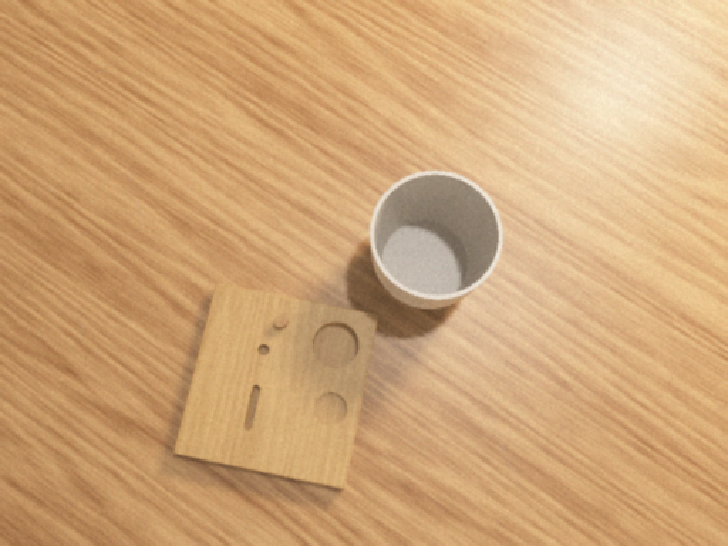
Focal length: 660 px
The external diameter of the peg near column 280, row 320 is 0.007 m.
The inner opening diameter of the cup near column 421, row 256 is 0.063 m.
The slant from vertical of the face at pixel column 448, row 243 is 90°.
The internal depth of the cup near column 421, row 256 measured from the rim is 0.062 m.
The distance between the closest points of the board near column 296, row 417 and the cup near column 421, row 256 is 0.014 m.
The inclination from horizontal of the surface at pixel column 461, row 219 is 81°.
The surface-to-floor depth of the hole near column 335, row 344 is 0.008 m.
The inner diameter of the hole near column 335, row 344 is 0.026 m.
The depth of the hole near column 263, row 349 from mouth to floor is 0.007 m.
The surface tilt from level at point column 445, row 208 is 82°.
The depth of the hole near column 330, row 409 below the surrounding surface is 0.004 m.
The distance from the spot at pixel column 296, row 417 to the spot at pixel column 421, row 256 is 0.118 m.
